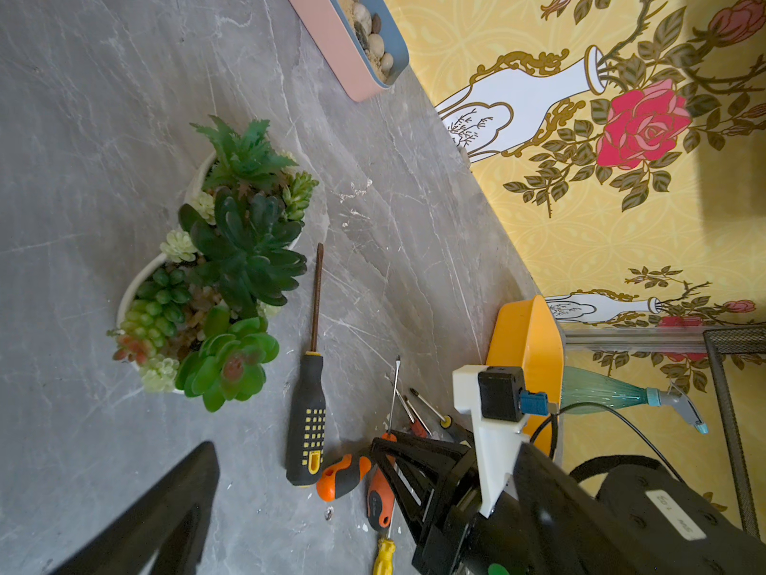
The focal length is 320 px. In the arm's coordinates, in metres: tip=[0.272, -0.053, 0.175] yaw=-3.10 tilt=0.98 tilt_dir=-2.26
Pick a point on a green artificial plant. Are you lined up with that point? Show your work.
Green artificial plant: pixel (223, 374)
Where the gripper would land if lowered vertically: (208, 407)
Offset right in the picture ≈ 0.002 m
Offset up in the picture ≈ 0.018 m
Picture right, in the arm's axes = (cos(yaw), sin(yaw)) = (cos(-3.10), sin(-3.10)) = (-0.999, -0.042)
Picture up, in the arm's axes = (-sin(yaw), cos(yaw)) = (0.042, -0.999)
Move = offset right * picture right + offset up * picture up = 0.002 * (-0.999, -0.042) + 0.018 * (0.042, -0.999) = (-0.001, -0.018) m
Goal = tip + move = (0.272, -0.053) + (-0.001, -0.018) = (0.271, -0.071) m
Length of the move = sqrt((-0.001)^2 + (-0.018)^2) = 0.018 m
Lined up (within 0.02 m)? 0.018 < 0.02, so yes
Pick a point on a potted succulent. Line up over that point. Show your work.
Potted succulent: pixel (197, 304)
Where the gripper would land if lowered vertically: (208, 407)
Offset right in the picture ≈ -0.010 m
Offset up in the picture ≈ 0.054 m
Picture right, in the arm's axes = (cos(yaw), sin(yaw)) = (cos(-3.10), sin(-3.10)) = (-0.999, -0.042)
Picture up, in the arm's axes = (-sin(yaw), cos(yaw)) = (0.042, -0.999)
Move = offset right * picture right + offset up * picture up = -0.010 * (-0.999, -0.042) + 0.054 * (0.042, -0.999) = (0.012, -0.054) m
Goal = tip + move = (0.272, -0.053) + (0.012, -0.054) = (0.284, -0.107) m
Length of the move = sqrt(0.012^2 + (-0.054)^2) = 0.055 m
Already lined up (within 0.02 m)? 0.055 >= 0.02, so no
